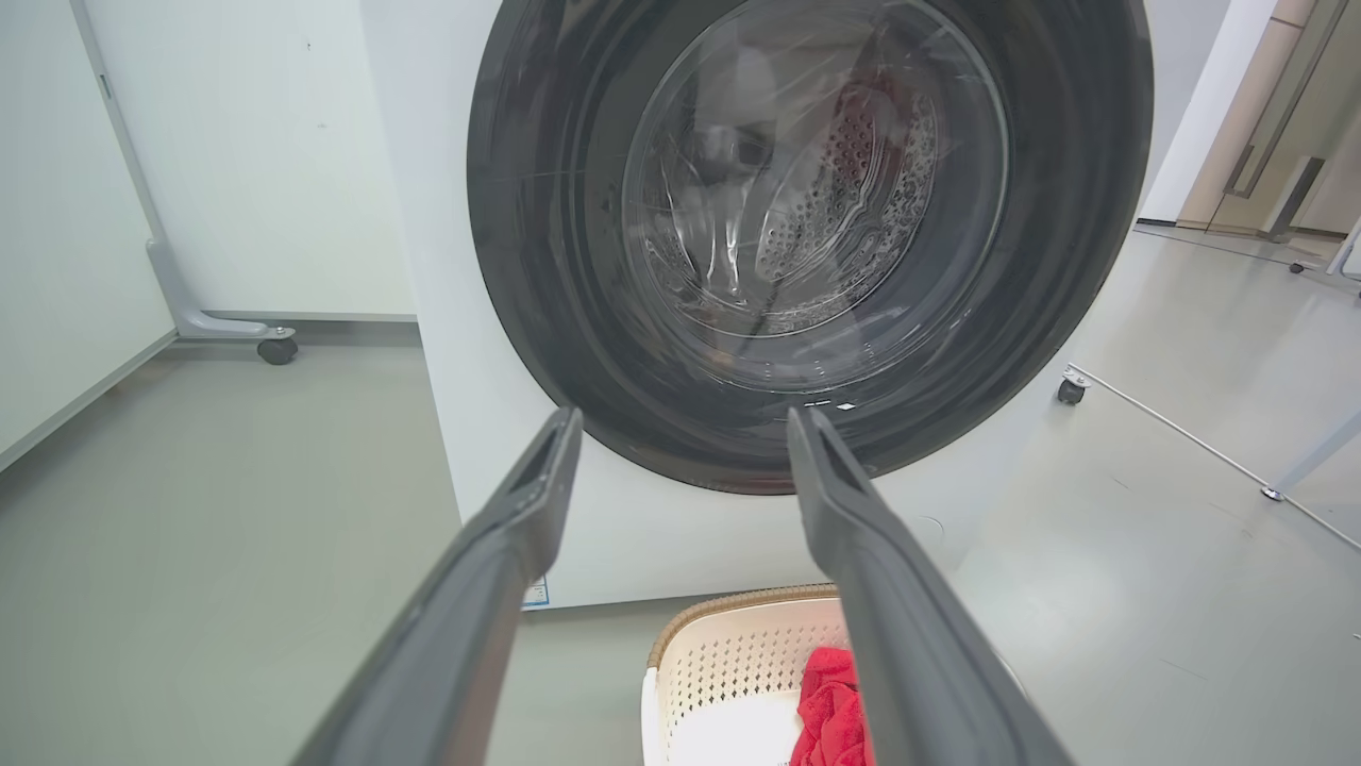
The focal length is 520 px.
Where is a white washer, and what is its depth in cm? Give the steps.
Pixel: (659, 272)
Opposite edges: (418, 303), (1089, 303)
Apparent span = 1089 - 418 = 671 px
Actual span ≈ 56.2 cm
Depth = focal length × actual span / apparent span = 520 × 56.2 / 671 = 43.6 cm
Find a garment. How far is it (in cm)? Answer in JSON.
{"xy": [847, 732], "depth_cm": 46.3}
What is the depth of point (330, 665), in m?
0.555
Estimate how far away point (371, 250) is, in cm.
108.1
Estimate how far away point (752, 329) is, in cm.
47.2
